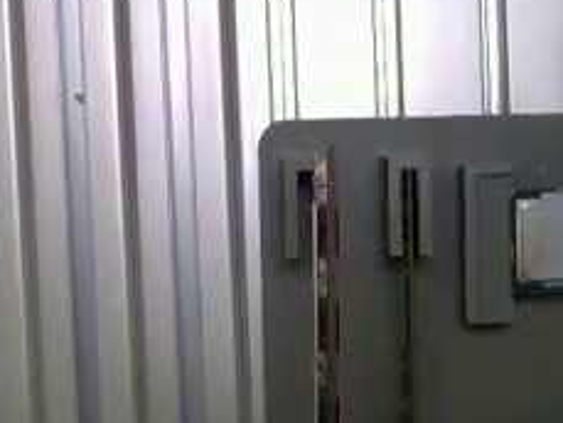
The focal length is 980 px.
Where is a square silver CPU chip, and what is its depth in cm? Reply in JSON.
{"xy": [559, 225], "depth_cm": 34.1}
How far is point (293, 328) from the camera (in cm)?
35.9
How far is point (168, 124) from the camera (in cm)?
36.2
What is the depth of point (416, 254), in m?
0.351
